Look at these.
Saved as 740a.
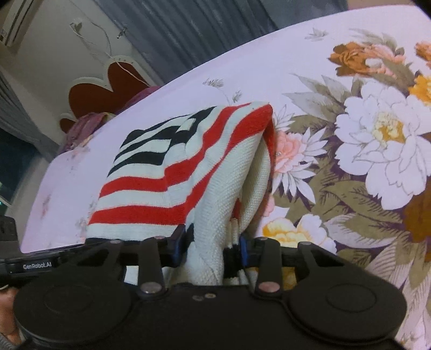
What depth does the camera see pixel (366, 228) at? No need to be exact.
4 inches.
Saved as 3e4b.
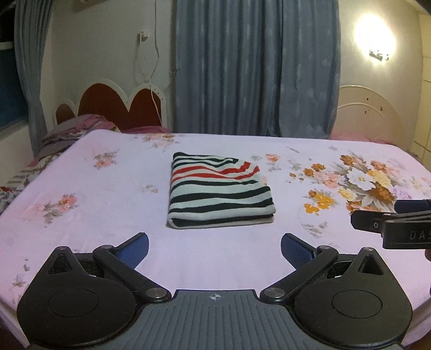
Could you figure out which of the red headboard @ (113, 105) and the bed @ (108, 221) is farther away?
The red headboard.
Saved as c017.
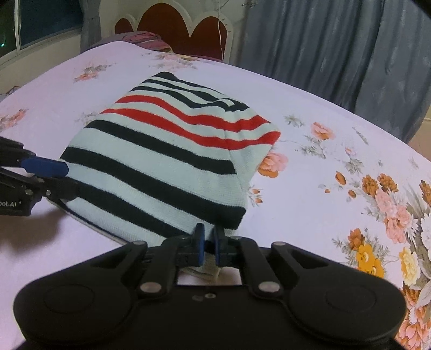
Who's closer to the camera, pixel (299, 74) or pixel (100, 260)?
Pixel (100, 260).
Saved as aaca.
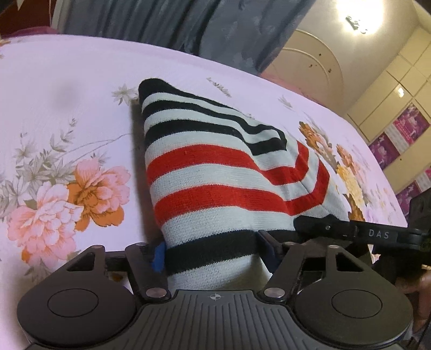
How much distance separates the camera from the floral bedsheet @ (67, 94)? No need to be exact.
7 inches.
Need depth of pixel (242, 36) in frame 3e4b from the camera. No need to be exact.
53 inches.
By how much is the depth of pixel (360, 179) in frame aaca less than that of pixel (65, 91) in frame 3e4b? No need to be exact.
43 inches.
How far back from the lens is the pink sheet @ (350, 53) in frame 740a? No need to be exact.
8 inches.
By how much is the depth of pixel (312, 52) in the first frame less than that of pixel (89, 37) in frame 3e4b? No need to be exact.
43 inches.
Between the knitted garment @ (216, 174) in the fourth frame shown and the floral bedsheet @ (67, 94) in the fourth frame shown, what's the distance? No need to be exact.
8 inches.
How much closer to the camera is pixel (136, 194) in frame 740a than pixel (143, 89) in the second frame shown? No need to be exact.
57 inches.
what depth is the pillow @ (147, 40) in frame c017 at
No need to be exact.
44 inches.
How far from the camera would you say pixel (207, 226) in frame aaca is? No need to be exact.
5 inches.
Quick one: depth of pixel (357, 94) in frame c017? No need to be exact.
41 inches.
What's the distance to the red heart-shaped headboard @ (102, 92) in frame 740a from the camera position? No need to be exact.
59 inches.
